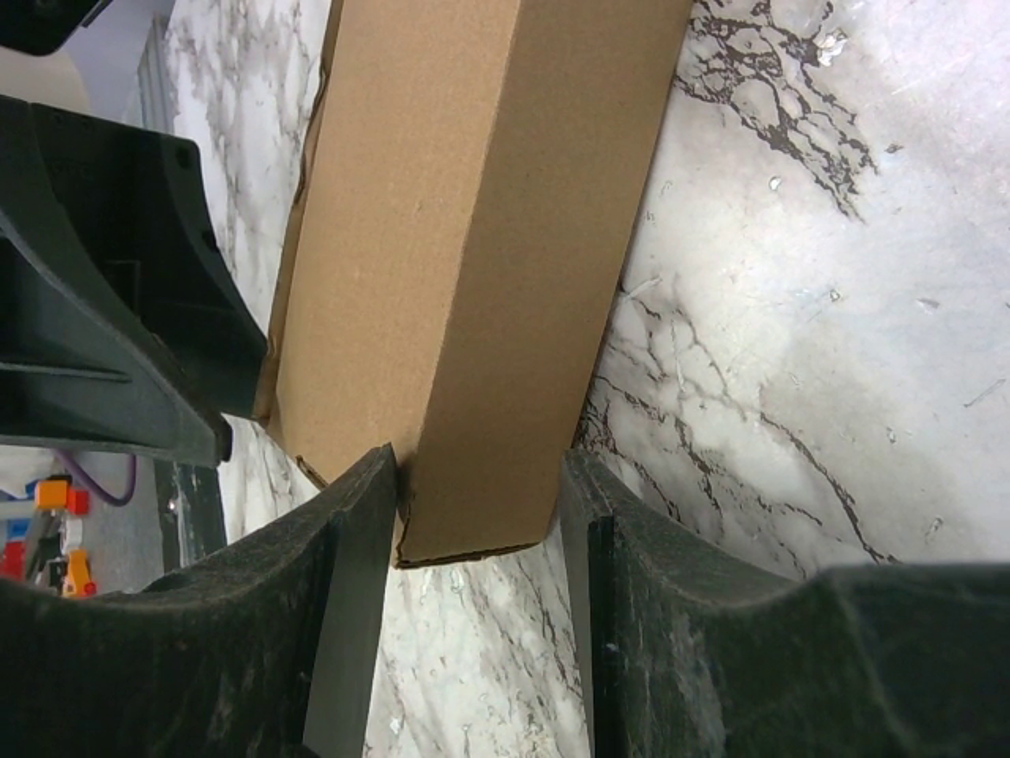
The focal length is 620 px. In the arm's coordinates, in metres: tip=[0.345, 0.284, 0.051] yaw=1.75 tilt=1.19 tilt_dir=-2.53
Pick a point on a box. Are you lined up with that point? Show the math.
Box: at (482, 133)
Where the gripper would land, going straight down: (486, 458)
Error right in the picture ~ 0.020 m
Error up in the picture ~ 0.069 m
Picture right, in the arm's axes = (cos(yaw), sin(yaw)) = (cos(1.75), sin(1.75)) = (-0.178, 0.984)
Picture up, in the arm's axes = (-sin(yaw), cos(yaw)) = (-0.984, -0.178)
Move = error right * picture right + error up * picture up = 0.020 * (-0.178, 0.984) + 0.069 * (-0.984, -0.178) = (-0.071, 0.007) m
New position = tip + move = (0.345, 0.284) + (-0.071, 0.007) = (0.274, 0.291) m
Length of the move = sqrt((-0.071)**2 + 0.007**2) = 0.071 m
Lined up (within 0.02 m)? 0.071 >= 0.02, so no
